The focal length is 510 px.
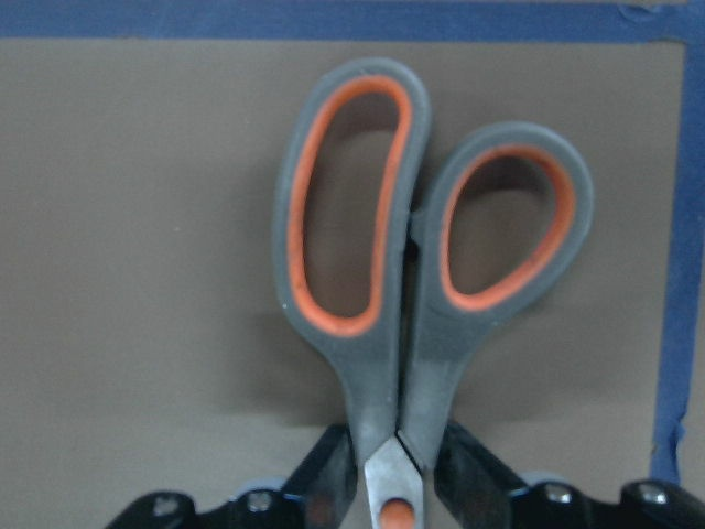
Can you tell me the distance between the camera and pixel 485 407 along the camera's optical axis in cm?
14.7

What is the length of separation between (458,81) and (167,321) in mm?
102

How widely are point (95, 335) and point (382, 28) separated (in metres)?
0.11

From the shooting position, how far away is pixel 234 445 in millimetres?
149

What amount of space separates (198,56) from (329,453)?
10.8cm

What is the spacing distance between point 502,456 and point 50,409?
0.13 meters

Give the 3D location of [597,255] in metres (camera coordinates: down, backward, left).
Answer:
(-0.003, -0.141, -0.067)

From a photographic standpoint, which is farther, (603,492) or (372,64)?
(603,492)

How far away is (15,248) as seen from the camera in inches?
5.50

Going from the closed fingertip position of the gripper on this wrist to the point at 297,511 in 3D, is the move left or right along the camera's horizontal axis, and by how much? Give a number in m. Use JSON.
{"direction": "left", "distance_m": 0.023}

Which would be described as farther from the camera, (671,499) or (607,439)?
(607,439)

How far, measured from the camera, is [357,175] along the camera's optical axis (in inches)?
5.40

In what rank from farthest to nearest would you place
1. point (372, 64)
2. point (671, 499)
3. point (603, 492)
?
point (603, 492)
point (372, 64)
point (671, 499)

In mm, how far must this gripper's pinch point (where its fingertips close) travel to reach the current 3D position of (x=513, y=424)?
38

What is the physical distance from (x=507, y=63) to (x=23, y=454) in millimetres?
175

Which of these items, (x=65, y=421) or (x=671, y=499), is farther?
(x=65, y=421)

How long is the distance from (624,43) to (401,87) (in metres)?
0.06

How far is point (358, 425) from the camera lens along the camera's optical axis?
0.14m

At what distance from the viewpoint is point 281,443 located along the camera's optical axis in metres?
0.15

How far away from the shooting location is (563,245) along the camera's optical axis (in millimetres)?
133

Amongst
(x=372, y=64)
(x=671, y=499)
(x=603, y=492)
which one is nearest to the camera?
(x=671, y=499)

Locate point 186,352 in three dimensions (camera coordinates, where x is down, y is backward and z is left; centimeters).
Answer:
(2.4, -14.4, 4.7)

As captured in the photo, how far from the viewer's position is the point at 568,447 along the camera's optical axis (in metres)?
0.15

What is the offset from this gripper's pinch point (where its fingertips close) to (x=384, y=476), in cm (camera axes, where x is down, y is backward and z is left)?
(-0.1, 2.3, 0.4)

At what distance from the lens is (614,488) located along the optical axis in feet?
0.50

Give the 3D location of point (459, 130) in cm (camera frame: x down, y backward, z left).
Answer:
(-3.6, -13.6, -2.8)
